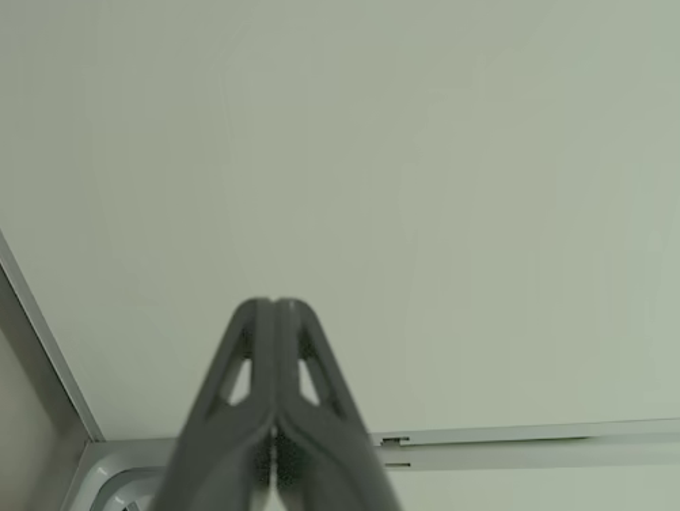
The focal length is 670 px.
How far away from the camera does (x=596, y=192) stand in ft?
2.290

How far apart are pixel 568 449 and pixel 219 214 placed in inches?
21.90

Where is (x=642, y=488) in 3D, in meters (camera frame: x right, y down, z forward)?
(0.402, 0.310, 0.904)

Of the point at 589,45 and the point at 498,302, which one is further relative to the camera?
the point at 498,302

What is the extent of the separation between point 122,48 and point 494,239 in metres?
0.420

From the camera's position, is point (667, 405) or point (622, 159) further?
point (667, 405)

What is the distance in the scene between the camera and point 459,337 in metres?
0.805

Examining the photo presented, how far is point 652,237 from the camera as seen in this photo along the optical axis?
0.722 metres

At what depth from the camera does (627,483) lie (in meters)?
0.900

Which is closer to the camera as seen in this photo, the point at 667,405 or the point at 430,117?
the point at 430,117

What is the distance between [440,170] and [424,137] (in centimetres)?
3.9

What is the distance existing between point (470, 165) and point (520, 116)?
0.063 metres

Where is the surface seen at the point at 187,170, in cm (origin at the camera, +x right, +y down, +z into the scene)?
(-15.8, -8.8, 69.9)

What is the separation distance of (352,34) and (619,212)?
0.318m

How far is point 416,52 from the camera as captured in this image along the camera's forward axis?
0.634 metres

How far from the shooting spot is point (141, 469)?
883mm

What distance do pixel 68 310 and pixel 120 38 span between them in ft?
1.114

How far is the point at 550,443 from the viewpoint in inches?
35.72

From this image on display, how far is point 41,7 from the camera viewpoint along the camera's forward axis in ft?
2.024

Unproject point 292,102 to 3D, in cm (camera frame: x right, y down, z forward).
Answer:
(-4.6, -14.5, 66.1)

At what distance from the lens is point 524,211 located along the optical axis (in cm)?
71.4
